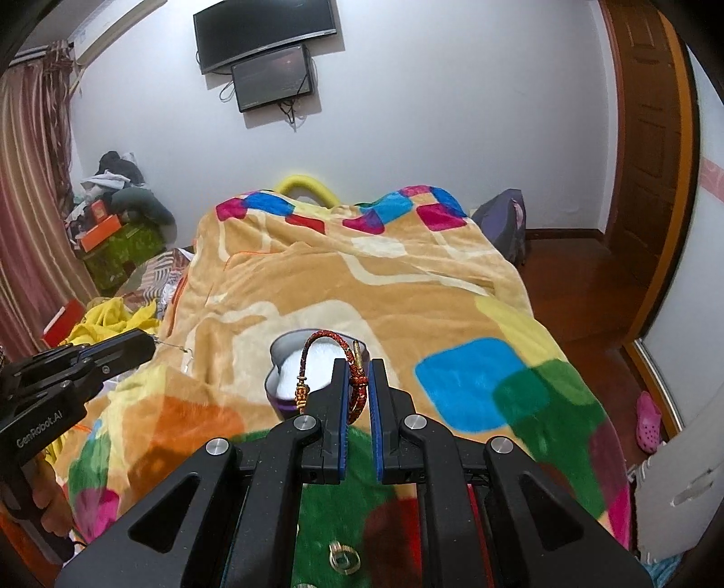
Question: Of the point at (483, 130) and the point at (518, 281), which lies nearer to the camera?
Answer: the point at (518, 281)

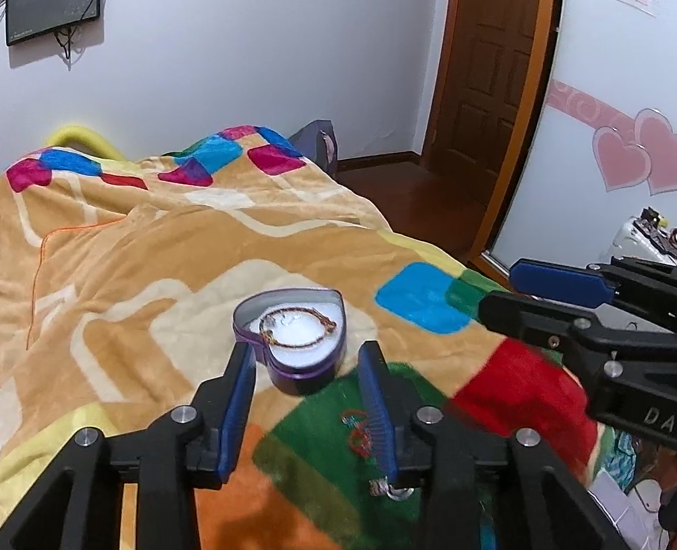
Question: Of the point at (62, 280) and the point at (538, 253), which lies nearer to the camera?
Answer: the point at (62, 280)

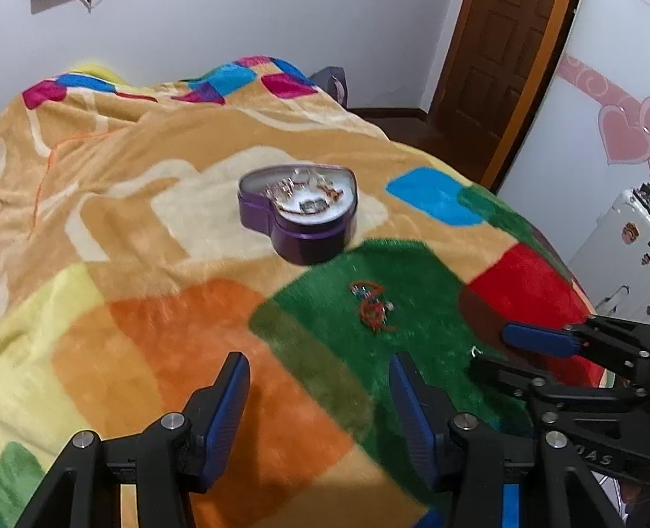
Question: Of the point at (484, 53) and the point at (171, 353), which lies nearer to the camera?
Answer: the point at (171, 353)

